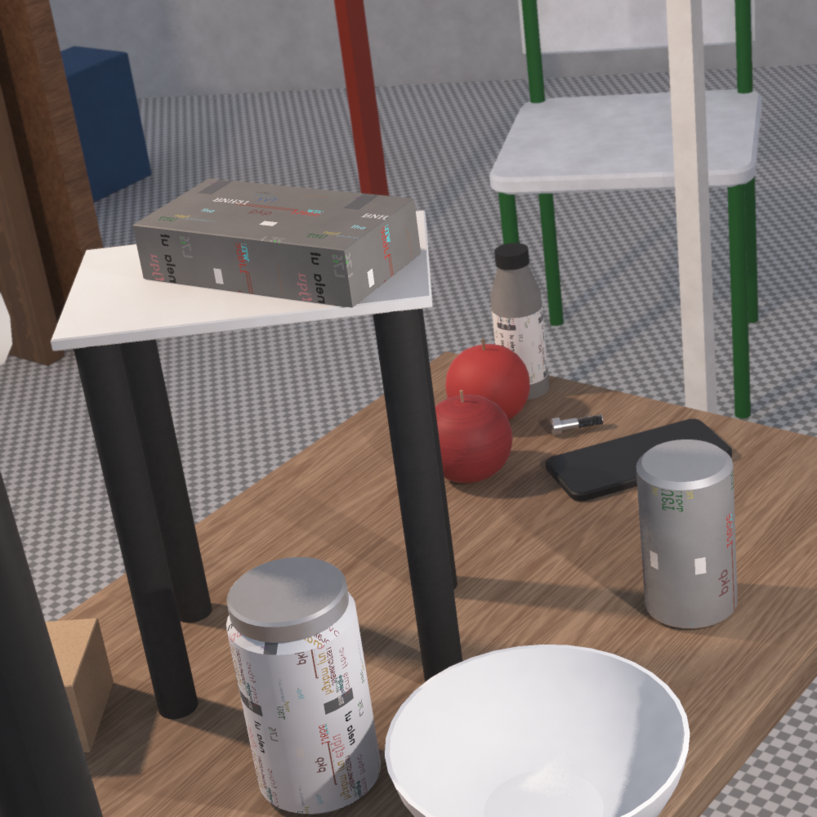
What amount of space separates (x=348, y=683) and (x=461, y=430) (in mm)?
376

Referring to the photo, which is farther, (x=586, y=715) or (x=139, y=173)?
(x=139, y=173)

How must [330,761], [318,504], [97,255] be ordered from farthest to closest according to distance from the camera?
[318,504]
[97,255]
[330,761]

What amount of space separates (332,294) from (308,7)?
3.968m

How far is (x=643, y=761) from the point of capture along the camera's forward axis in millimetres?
1052

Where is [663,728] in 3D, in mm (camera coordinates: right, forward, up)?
(157, 1045, -197)

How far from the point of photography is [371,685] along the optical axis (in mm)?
1186

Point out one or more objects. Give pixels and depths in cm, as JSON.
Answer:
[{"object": "box", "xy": [279, 241], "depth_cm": 103.5}, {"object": "bolt", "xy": [574, 423], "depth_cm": 146.2}]

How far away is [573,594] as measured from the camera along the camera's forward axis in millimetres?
1254

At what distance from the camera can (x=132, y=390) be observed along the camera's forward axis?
1.190 m

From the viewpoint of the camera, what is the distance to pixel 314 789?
1.057m

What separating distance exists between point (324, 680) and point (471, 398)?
1.397ft

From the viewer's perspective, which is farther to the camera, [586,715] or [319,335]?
[319,335]

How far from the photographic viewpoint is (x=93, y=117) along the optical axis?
13.971ft

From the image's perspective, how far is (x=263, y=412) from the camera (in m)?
3.185

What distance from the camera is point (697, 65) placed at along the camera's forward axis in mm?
2492

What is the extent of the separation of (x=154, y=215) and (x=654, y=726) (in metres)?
0.457

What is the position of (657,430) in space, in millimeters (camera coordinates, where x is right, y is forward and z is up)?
(211, 1439, -18)
